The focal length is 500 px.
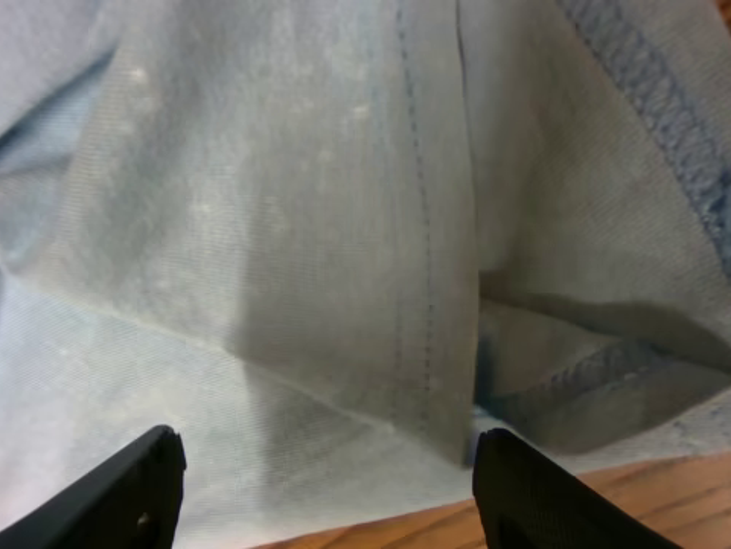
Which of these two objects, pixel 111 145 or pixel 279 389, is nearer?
pixel 111 145

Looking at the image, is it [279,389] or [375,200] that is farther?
[279,389]

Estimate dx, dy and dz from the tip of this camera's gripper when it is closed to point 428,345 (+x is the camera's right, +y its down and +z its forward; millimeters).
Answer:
(21, -19, 14)

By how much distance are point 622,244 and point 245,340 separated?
0.272ft

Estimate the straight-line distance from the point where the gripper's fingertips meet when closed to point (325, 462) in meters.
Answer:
0.045

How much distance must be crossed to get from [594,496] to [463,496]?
0.213ft

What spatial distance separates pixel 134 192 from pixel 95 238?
0.014 meters

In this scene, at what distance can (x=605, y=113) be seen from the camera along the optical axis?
8.5cm

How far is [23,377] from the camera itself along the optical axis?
14.8cm

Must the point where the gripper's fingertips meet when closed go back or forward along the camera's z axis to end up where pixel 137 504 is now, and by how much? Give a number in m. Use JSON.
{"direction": "back", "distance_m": 0.022}

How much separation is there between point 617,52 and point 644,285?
0.139 ft

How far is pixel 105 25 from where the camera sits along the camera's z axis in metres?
0.089

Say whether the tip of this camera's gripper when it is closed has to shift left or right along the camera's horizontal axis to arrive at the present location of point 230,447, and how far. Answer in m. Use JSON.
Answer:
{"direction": "left", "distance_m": 0.032}

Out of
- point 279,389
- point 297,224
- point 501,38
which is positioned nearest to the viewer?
point 501,38

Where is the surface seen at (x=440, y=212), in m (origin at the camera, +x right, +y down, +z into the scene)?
(0.014, -0.012, 0.097)

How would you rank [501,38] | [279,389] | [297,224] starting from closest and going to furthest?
[501,38] < [297,224] < [279,389]

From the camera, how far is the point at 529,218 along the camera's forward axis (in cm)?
9.6

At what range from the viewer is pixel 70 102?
9.9 centimetres

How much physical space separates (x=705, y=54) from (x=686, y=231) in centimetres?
2.8

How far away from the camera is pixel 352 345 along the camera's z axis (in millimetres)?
113

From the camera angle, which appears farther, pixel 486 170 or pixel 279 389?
pixel 279 389

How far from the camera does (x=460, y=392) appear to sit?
0.366ft

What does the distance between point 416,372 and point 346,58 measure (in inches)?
2.63

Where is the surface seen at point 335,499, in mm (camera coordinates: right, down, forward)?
(-9, 64, 140)

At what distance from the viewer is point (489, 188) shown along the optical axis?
0.095 metres

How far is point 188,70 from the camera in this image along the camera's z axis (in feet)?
0.297

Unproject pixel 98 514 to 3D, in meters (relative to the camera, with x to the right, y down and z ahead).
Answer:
(-0.034, 0.031, 0.061)
